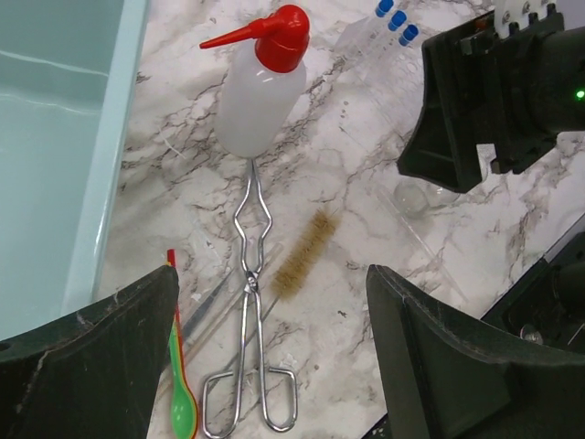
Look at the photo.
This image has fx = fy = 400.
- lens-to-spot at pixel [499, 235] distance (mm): 457
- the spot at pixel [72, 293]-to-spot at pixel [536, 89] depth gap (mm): 53
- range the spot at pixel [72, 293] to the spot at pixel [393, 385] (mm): 134
